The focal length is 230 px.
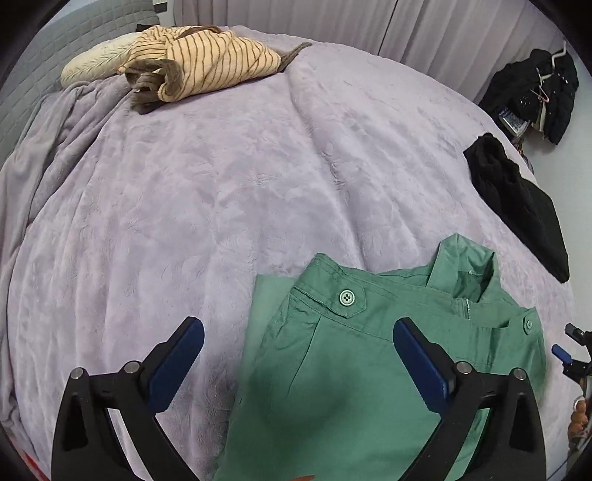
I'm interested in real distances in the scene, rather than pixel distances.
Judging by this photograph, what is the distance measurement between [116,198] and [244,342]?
295mm

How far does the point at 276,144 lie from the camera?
1.082ft

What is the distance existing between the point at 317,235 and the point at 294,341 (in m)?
0.125

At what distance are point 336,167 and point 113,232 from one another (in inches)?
13.25

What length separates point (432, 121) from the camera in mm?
473

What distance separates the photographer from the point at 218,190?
0.282 meters

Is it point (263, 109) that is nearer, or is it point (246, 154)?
point (246, 154)

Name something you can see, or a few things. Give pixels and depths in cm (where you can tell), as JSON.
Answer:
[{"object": "cream pillow", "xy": [96, 61]}, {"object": "lilac bed cover", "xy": [222, 185], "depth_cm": 28.5}, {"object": "striped tan garment", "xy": [199, 63]}, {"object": "green garment", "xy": [351, 370], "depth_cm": 19.6}, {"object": "folded black garment", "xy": [518, 199]}]

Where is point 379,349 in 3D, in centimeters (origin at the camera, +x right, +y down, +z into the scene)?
(8.2, 9.8, 20.8)

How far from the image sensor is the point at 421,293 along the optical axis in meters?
0.235

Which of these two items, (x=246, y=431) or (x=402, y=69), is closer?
(x=246, y=431)

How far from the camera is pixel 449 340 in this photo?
8.11 inches

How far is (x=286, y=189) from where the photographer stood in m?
0.287

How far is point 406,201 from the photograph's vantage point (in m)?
0.316

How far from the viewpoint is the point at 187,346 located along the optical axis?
87 millimetres

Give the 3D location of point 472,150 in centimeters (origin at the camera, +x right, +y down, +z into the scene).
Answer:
(46.0, -26.9, 42.8)

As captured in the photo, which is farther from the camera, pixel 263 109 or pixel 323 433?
pixel 263 109

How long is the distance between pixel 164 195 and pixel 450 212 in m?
0.447
